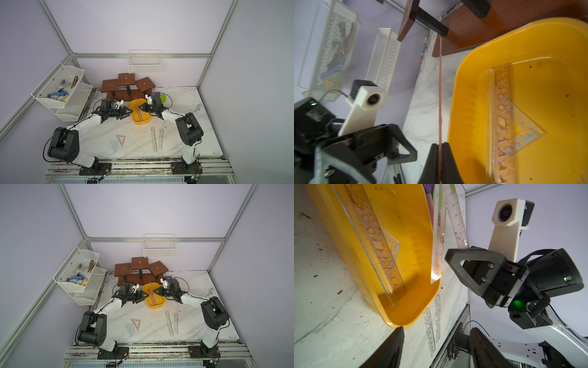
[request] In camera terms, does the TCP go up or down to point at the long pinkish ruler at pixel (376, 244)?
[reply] Up.
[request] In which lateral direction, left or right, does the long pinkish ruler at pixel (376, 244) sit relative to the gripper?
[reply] Left.
